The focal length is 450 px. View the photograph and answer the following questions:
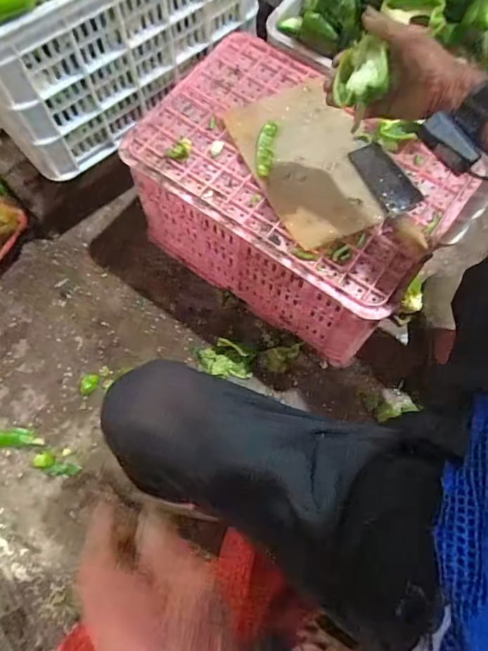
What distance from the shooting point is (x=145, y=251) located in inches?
38.89

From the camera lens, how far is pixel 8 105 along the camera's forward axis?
2.256 ft

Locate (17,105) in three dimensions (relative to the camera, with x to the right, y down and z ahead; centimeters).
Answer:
(-34.2, -33.3, 68.4)

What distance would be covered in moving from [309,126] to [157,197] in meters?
0.288

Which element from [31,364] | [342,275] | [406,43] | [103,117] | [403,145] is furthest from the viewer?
[31,364]

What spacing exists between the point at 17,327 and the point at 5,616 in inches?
19.94

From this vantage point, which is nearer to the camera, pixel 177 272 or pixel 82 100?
pixel 82 100

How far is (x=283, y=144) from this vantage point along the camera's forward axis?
2.426ft

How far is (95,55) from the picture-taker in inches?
28.37

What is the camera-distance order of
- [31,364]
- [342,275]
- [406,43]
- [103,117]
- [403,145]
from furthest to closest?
1. [31,364]
2. [103,117]
3. [403,145]
4. [342,275]
5. [406,43]

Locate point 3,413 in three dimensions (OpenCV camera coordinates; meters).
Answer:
(-0.462, 0.170, 0.873)

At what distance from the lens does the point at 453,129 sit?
1.564 feet

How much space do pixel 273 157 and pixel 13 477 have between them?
0.730 m

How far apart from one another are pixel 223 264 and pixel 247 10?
1.767 feet

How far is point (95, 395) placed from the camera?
869mm

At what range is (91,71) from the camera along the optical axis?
73.3 centimetres

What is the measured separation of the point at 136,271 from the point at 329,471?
0.694 m

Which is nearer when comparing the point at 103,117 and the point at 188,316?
the point at 103,117

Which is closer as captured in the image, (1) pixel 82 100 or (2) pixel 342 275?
(2) pixel 342 275

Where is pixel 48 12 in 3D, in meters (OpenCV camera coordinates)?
(-0.266, -0.427, 0.618)

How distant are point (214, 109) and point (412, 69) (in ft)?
1.262

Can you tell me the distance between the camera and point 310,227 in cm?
68.2

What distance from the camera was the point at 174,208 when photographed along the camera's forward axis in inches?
31.57
